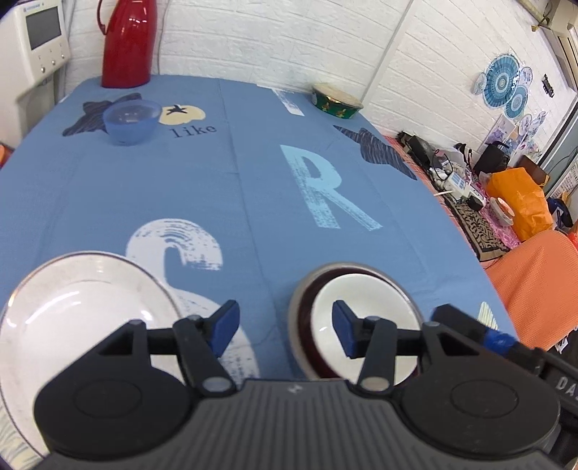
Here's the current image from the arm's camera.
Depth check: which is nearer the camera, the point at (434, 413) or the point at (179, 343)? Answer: The point at (434, 413).
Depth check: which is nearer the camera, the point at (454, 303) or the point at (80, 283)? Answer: The point at (80, 283).
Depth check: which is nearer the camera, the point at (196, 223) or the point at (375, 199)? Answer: The point at (196, 223).
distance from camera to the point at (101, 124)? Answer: 35.7 cm.
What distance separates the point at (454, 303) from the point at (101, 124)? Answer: 67.2 cm.
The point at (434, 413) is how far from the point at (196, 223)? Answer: 29.7 cm.
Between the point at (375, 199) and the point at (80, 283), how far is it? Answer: 44.9 cm.
